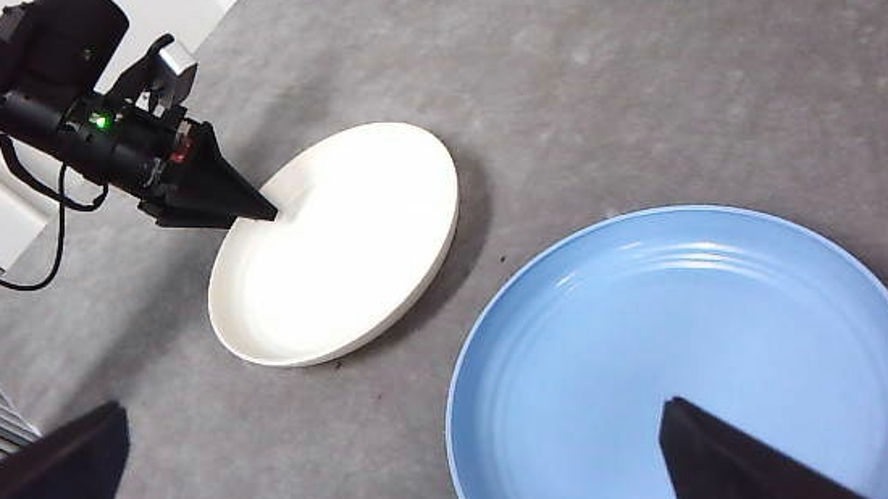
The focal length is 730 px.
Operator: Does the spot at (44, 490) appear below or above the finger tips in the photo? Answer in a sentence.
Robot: The spot at (44, 490) appears below the finger tips in the photo.
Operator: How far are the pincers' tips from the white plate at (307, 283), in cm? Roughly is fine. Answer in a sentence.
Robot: Measured at the fingertips, my distance to the white plate at (307, 283) is 39 cm.
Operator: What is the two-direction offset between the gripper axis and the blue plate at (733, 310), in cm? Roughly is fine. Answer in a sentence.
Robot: Aligning the claw with the blue plate at (733, 310) in the end effector's frame takes 16 cm to the right and 8 cm down.
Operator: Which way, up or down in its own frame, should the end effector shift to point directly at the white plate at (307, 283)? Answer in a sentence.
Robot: In gripper coordinates, pointing straight at the white plate at (307, 283) requires the gripper to move down.
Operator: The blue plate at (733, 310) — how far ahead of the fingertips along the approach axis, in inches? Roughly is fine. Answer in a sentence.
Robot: The forward offset of the blue plate at (733, 310) from the gripper's fingertips along the gripper's pointing direction is 8 in.
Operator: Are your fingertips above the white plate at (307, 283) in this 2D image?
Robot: No.
